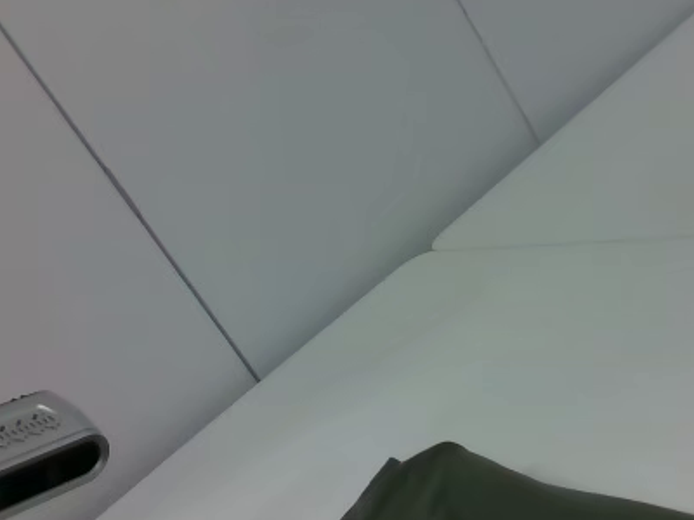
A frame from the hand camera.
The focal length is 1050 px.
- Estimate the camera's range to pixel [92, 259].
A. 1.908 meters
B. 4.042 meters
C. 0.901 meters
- C. 0.901 meters
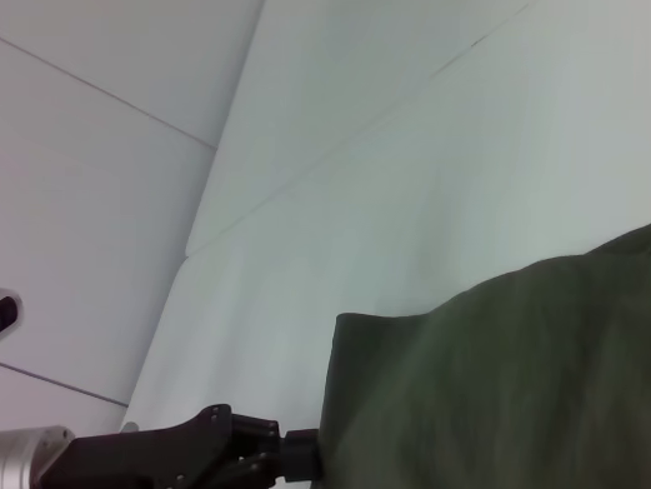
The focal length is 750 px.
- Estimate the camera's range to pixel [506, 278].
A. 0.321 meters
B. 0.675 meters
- A. 0.321 meters
